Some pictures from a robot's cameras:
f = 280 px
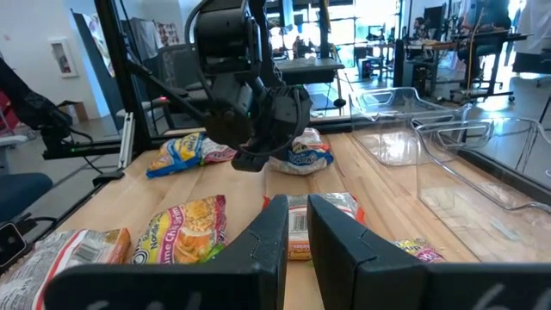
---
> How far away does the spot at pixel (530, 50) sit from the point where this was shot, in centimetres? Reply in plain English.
That's 383.5 cm.
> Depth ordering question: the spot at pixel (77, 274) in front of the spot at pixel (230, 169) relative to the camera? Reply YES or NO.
YES.
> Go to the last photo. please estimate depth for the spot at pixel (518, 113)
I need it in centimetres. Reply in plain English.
Around 327.0 cm.
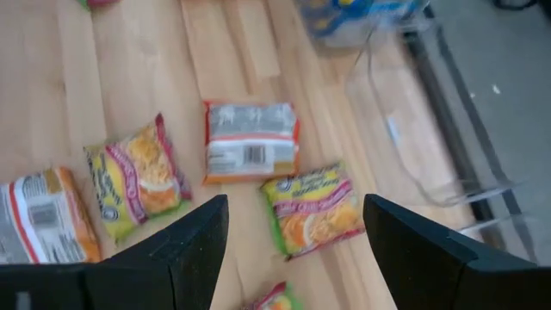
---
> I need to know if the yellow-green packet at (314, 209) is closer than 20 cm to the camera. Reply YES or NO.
NO.
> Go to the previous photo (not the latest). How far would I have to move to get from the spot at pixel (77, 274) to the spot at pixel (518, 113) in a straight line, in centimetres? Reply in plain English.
About 437.6 cm, straight-line.
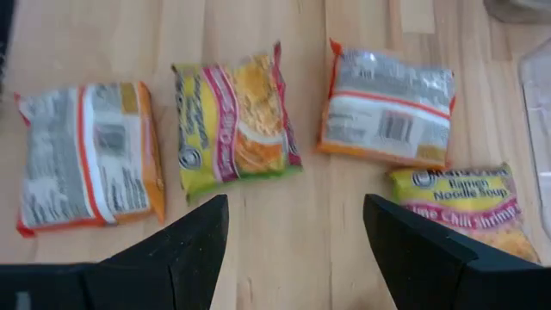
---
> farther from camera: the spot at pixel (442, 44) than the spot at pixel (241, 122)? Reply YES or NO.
YES.
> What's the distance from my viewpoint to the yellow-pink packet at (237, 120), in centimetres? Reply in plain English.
Estimated at 24.4 cm.
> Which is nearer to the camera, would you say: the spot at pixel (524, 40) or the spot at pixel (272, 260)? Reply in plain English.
The spot at pixel (272, 260) is closer.
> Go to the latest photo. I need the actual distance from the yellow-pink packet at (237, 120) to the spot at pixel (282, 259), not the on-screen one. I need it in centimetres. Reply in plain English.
Around 14.0 cm.
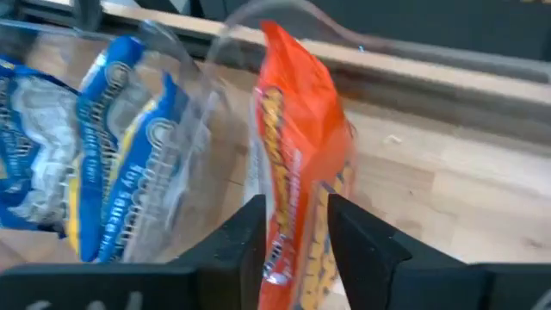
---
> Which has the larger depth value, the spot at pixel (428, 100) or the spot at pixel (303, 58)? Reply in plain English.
The spot at pixel (428, 100) is further away.
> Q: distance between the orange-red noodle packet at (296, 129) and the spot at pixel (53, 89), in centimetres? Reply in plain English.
My estimate is 19.9 cm.
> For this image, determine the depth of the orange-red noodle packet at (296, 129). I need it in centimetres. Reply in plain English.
11.0 cm, roughly.
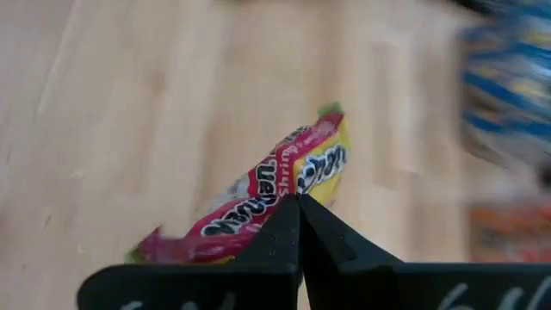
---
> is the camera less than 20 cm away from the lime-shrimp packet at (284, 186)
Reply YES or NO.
YES.
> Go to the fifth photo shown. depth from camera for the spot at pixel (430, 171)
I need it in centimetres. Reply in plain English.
35.3 cm or so.
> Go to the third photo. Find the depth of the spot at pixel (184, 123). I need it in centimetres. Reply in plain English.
The depth is 24.6 cm.
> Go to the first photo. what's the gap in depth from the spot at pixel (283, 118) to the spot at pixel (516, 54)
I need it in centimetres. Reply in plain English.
348.9 cm.
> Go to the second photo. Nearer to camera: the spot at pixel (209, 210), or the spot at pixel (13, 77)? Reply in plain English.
The spot at pixel (209, 210) is closest.
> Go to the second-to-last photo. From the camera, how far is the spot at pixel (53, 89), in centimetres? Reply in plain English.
The camera is 20.5 cm from the spot at pixel (53, 89).
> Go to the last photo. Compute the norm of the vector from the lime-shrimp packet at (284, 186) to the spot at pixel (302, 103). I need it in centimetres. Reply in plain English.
Roughly 19.4 cm in a straight line.
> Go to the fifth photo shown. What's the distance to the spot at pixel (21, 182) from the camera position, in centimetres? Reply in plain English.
I'd say 20.1 cm.
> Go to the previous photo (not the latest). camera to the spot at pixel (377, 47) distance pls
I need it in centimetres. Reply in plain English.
Close to 20.9 cm.
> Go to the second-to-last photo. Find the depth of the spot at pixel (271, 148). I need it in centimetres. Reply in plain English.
That's 11.1 cm.
